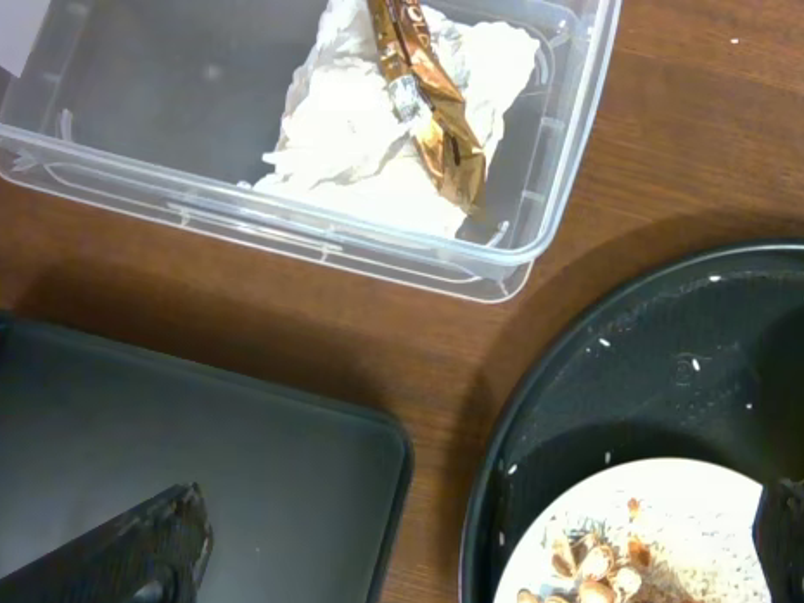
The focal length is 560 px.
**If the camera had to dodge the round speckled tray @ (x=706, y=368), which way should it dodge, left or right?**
left

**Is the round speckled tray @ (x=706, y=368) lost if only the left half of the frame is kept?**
yes

